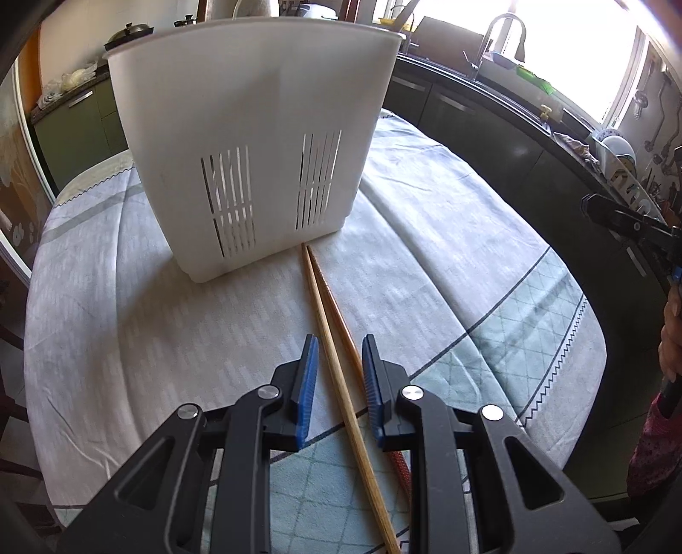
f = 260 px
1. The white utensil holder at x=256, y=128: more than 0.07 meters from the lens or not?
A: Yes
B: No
A
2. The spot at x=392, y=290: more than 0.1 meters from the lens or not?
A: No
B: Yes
B
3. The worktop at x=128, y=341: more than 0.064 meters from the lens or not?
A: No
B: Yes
B
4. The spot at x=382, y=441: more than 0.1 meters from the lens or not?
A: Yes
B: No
B
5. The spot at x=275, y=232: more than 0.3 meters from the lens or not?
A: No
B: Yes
A
